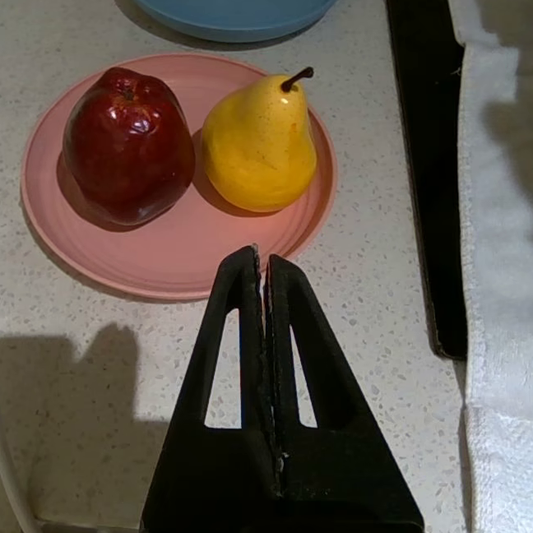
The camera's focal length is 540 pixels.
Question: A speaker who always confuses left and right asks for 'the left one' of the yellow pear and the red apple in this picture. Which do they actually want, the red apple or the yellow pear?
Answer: The yellow pear.

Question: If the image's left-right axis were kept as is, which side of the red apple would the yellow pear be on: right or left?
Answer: Right.

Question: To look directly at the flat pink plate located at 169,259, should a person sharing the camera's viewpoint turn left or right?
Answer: Left.

